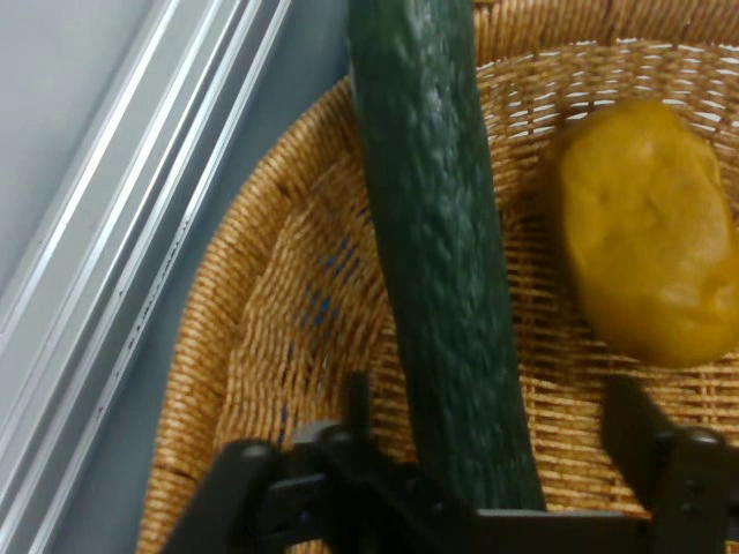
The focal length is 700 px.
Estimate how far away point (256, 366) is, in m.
0.25
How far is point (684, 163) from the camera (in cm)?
21.8
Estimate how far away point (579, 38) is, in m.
0.25
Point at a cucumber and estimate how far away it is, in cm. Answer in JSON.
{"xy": [411, 46], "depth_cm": 17.8}
